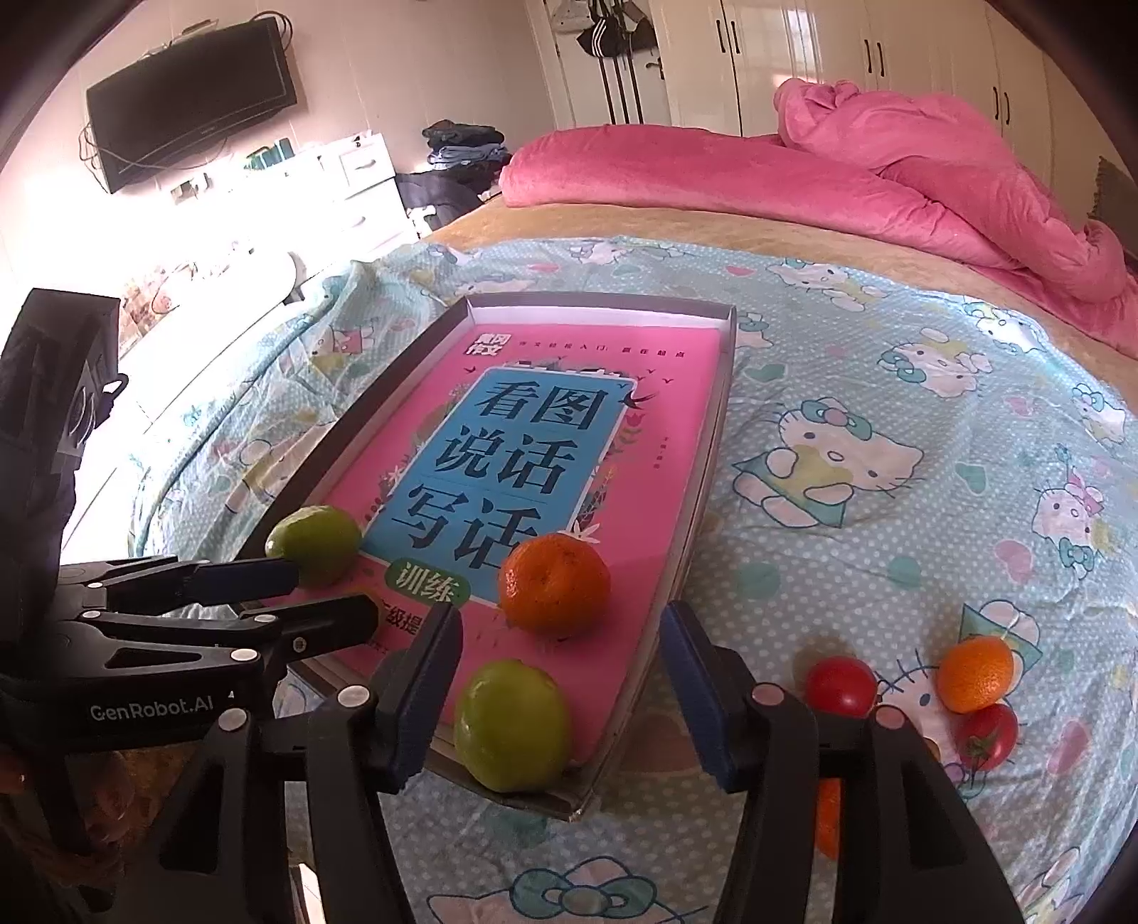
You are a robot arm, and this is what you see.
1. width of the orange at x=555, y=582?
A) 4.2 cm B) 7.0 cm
A
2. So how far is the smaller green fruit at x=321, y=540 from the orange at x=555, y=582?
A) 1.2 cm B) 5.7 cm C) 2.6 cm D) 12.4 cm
D
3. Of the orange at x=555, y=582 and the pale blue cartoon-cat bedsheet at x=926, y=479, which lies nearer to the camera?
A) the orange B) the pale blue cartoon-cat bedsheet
A
